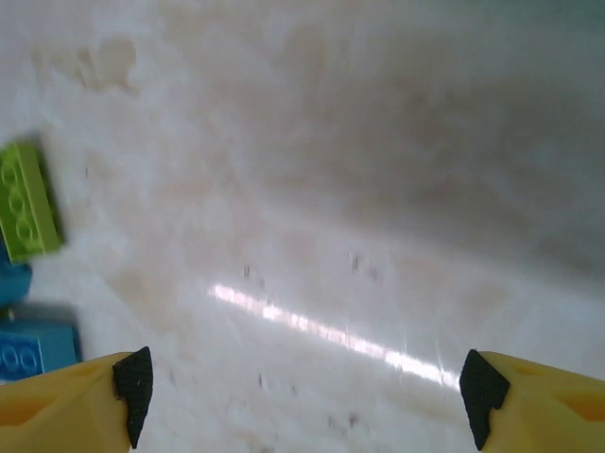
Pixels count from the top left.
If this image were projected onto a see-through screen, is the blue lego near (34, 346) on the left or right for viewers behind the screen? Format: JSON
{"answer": "right"}

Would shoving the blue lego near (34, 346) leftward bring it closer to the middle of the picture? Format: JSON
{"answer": "no"}

